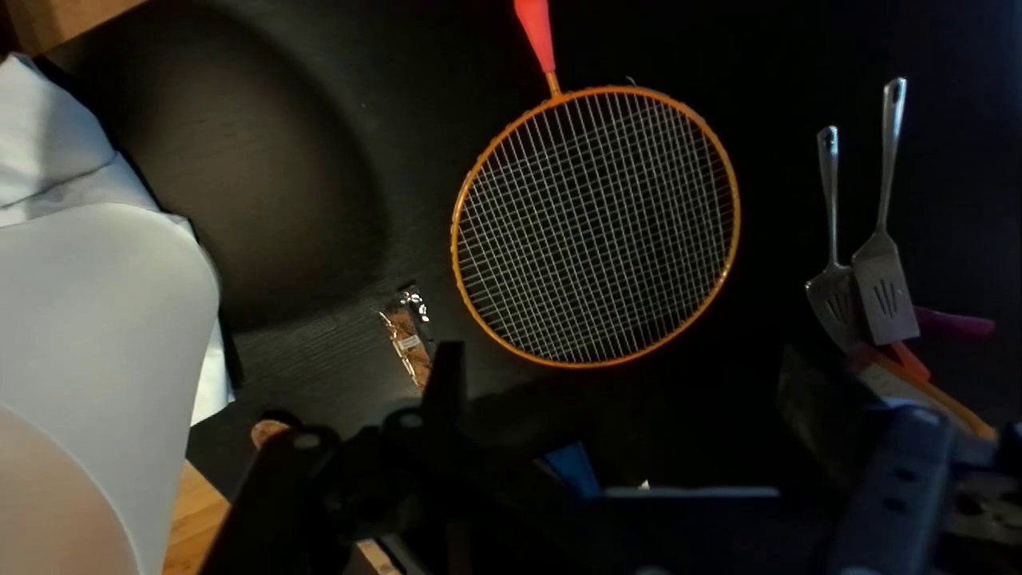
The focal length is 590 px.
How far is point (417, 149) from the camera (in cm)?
52.7
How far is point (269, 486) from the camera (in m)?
0.10
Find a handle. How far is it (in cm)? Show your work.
Position in the image: (896, 86)
Opposite edges: (889, 206), (896, 77)
Apparent span = √((896 − 889)² + (206 − 77)²) = 129 px
Real span ≈ 13.3 cm
Distance = focal length × real span / apparent span = 590 × 13.3 / 129 = 60.8 cm
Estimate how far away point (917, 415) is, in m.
0.12
